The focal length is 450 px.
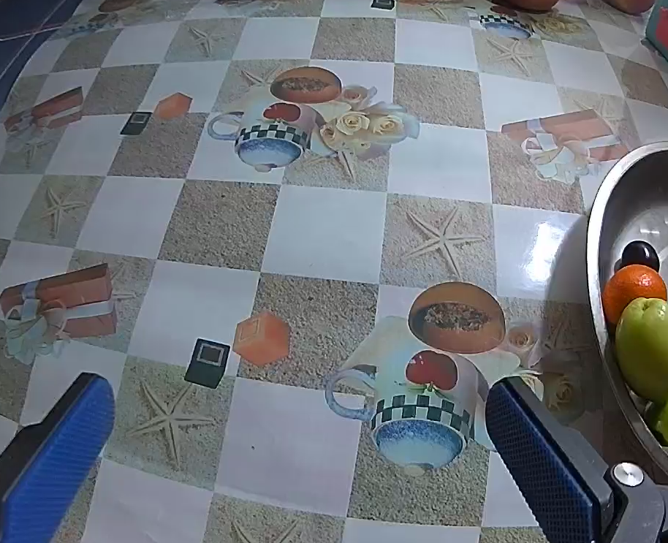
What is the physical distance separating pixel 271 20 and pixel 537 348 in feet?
1.13

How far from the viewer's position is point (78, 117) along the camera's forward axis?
1.070 feet

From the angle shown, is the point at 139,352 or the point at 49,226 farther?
the point at 49,226

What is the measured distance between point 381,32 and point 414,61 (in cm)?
4.6

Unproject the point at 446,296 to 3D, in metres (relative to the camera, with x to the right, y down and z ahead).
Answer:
(0.063, 0.014, 0.244)

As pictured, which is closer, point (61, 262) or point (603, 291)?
point (603, 291)

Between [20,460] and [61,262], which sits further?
[61,262]

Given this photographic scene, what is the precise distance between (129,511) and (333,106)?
293mm

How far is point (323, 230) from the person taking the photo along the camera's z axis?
26.6cm

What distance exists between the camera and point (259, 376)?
0.23m

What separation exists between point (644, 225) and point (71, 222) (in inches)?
15.77

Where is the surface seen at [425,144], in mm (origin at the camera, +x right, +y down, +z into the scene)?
(63, -85, 290)

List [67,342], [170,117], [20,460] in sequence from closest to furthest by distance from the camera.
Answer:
[20,460] → [67,342] → [170,117]

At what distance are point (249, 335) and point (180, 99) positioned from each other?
8.15 inches

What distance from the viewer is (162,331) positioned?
242mm

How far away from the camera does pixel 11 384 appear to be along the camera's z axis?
22.8 cm

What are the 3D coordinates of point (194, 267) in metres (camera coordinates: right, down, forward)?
(-0.083, -0.002, 0.259)

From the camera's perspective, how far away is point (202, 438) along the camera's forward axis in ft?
0.71

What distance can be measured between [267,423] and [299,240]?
10.7 centimetres

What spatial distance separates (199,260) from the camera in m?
0.26

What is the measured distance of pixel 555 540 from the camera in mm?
72

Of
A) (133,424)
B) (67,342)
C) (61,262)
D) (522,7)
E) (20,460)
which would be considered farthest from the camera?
(522,7)

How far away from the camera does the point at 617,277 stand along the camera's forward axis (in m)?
0.21
